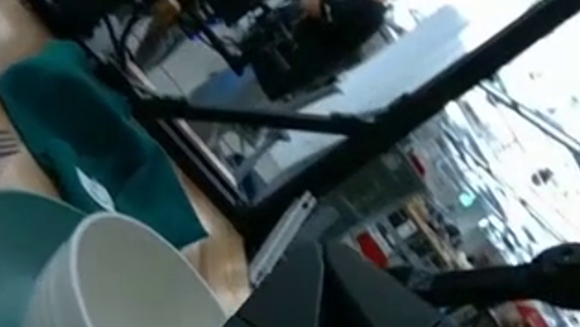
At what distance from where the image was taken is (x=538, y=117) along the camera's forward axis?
14.212 ft

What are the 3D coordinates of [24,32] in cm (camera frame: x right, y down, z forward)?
(-28.0, -13.8, 62.3)

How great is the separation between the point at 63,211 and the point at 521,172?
438.9cm

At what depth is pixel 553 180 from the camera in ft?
14.185

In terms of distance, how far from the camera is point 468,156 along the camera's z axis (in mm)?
4502

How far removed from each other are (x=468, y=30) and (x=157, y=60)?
3.676 metres

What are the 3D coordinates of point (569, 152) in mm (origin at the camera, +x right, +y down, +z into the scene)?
(1985, -78, 4284)

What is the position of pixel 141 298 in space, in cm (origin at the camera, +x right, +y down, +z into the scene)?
(-9.5, 8.6, 37.9)

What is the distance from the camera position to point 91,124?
55.1 centimetres

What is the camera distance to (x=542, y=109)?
4.348 metres

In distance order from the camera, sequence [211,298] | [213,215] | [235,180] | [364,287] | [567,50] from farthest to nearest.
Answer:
[567,50] > [235,180] > [213,215] > [211,298] > [364,287]

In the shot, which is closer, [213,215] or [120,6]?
[120,6]

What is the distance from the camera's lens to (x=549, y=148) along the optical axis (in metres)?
4.316

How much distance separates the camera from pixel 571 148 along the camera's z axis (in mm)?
4270

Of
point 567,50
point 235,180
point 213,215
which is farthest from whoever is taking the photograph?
point 567,50

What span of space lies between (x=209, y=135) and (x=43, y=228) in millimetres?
500

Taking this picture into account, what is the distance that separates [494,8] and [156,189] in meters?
3.931

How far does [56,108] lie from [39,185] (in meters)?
0.096

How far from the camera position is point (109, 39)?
0.732m

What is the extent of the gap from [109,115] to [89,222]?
10.18 inches

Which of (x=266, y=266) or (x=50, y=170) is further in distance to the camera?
(x=266, y=266)

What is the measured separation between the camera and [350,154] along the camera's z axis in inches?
32.81
